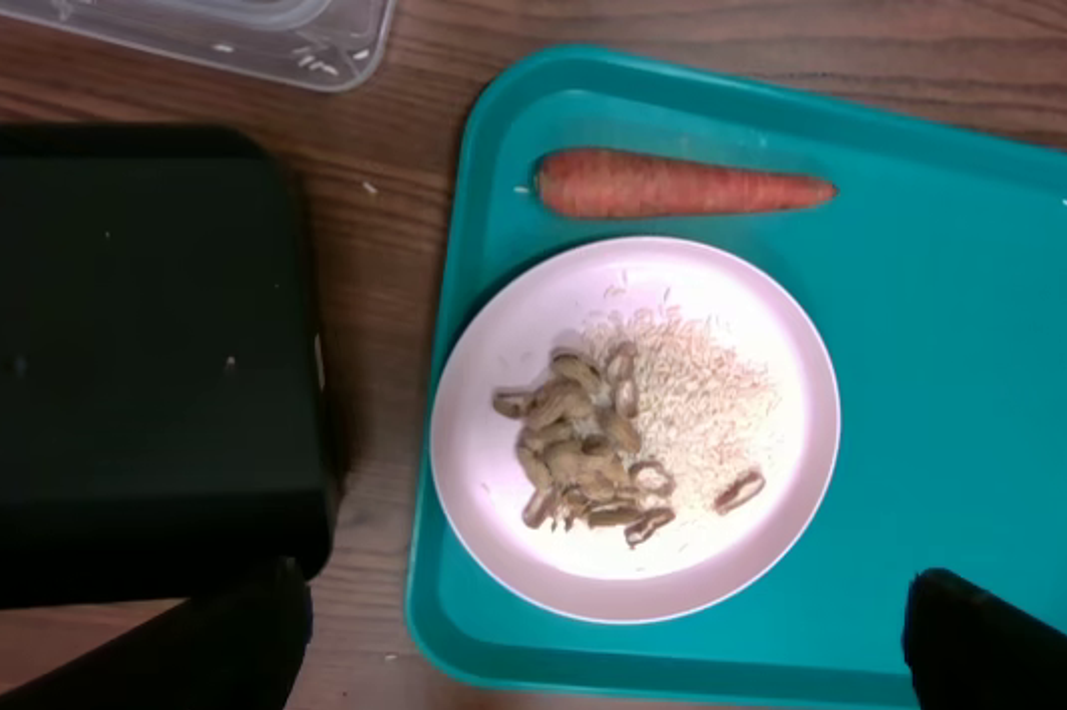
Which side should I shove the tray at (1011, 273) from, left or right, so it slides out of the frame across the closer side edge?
left
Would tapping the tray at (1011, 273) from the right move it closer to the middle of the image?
yes
